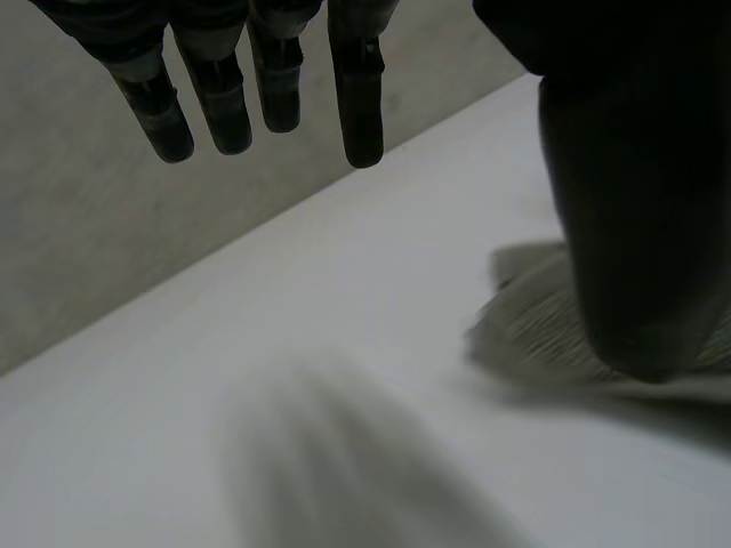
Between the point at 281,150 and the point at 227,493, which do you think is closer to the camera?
the point at 227,493

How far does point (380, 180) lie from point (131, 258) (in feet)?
1.222

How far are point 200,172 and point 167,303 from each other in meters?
0.200

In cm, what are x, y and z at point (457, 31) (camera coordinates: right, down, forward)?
(16.2, -44.1, 79.5)

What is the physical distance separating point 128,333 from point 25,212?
0.209 m

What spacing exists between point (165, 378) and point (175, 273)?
0.927 ft

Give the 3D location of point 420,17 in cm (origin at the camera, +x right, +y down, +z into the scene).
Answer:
(9.2, -44.1, 75.4)

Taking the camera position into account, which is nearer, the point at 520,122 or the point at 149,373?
the point at 149,373

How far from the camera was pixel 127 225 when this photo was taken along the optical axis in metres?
0.616

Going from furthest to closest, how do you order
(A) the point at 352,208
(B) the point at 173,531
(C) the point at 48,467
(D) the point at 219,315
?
(A) the point at 352,208
(D) the point at 219,315
(C) the point at 48,467
(B) the point at 173,531

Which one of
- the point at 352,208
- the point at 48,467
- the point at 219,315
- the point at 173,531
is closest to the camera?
the point at 173,531

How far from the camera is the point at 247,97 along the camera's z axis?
64.9 cm

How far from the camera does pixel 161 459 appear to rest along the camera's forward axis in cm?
31.8

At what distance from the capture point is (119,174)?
0.597m

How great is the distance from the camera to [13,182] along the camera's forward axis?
0.545m

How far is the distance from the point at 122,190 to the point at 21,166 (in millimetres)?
112

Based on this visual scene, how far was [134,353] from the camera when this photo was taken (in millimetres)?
480

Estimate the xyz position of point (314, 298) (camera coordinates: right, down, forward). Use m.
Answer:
(-0.050, 0.020, 0.432)

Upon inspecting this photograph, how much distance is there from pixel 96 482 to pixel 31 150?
1.427ft

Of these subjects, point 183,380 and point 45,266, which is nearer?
point 183,380

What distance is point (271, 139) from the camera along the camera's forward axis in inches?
26.92

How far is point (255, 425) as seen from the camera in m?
0.311

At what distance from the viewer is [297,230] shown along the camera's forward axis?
2.019 feet
